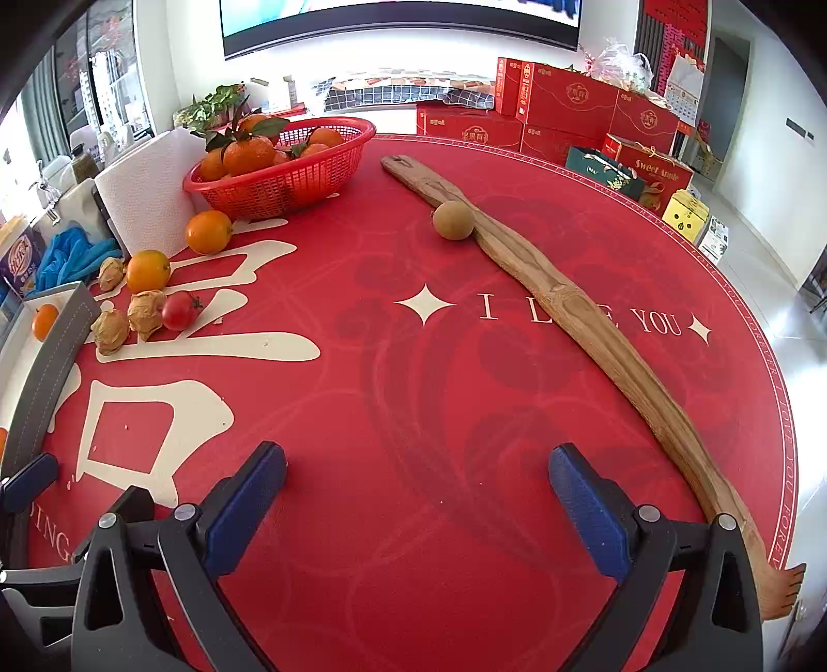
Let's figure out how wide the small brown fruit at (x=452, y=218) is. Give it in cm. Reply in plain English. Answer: 2.5 cm
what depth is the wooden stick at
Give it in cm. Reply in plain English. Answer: Roughly 14.9 cm.
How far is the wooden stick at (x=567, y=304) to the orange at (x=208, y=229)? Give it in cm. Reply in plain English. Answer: ~22.7 cm
